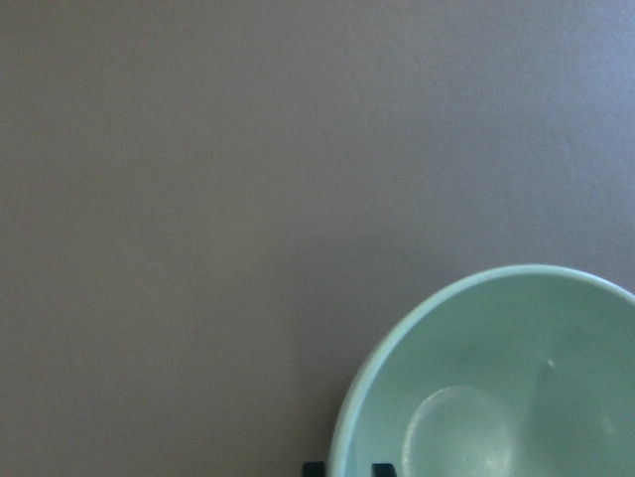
Query: Work out how far the spot at pixel x=176, y=250 is from the camera's viewpoint.
A: 3.9 in
B: 7.0 in
Result: B
Query: Camera distance of the spot at pixel x=620, y=166?
A: 8.7 in
B: 12.3 in
C: 24.8 in
D: 17.5 in
Result: A
Query: Tell me the distance from the camera to the spot at pixel x=374, y=141.
A: 7.9 in
B: 16.0 in
C: 66.2 in
D: 32.6 in
Result: A
Query: depth of the spot at pixel x=232, y=184
A: 1.8 in
B: 0.9 in
C: 7.3 in
D: 3.6 in
Result: C
Query: I need to know if the spot at pixel x=99, y=328 is closer than 4.2 in to the camera.
A: Yes
B: No
Result: B
Query: Tell me the distance from the viewpoint to the spot at pixel x=609, y=310.
A: 9.8 in
B: 6.4 in
C: 4.2 in
D: 2.8 in
Result: B
